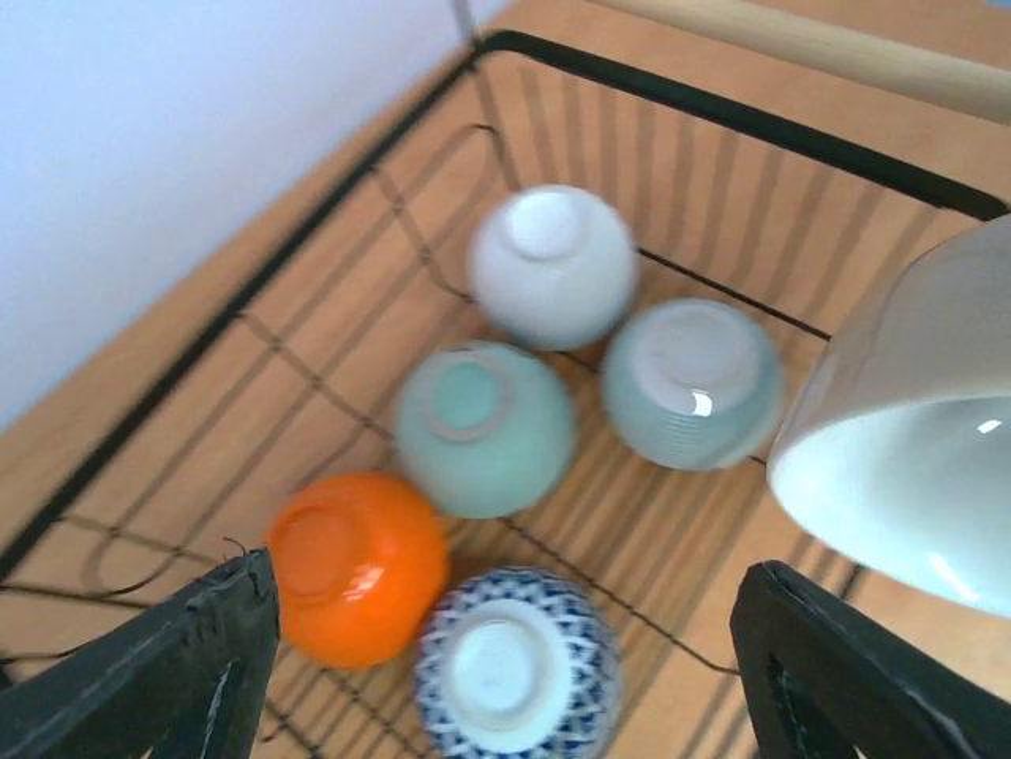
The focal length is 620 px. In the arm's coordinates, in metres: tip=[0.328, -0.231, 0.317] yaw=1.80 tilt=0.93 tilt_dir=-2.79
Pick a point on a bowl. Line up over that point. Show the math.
Bowl: pixel (517, 675)
Going straight down, the gripper lands at: (586, 658)
Offset right in the image ~ -0.033 m
Offset up in the image ~ -0.008 m
Image right, in the arm's axes = (cos(yaw), sin(yaw)) = (cos(1.80), sin(1.80)) = (-0.227, 0.974)
Image up, in the arm's axes = (-sin(yaw), cos(yaw)) = (-0.974, -0.227)
Move = offset right * image right + offset up * image up = -0.033 * (-0.227, 0.974) + (-0.008) * (-0.974, -0.227) = (0.015, -0.030) m
New position = tip + move = (0.328, -0.231) + (0.015, -0.030) = (0.343, -0.261) m
Distance to move = sqrt(0.015**2 + (-0.030)**2) = 0.034 m
Lined up already (within 0.02 m)? 0.034 >= 0.02, so no
